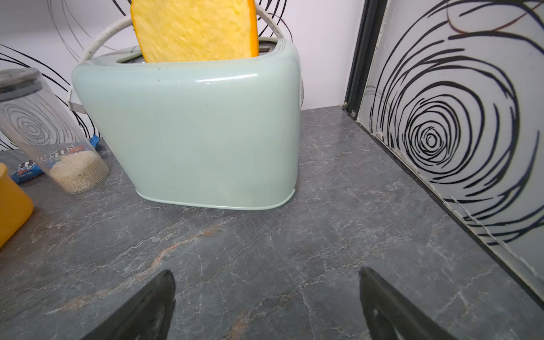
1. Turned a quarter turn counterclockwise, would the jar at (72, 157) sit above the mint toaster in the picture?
no
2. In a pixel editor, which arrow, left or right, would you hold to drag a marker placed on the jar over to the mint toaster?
right
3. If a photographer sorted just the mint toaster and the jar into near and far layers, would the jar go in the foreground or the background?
the background
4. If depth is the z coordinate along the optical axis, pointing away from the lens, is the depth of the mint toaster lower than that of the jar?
yes
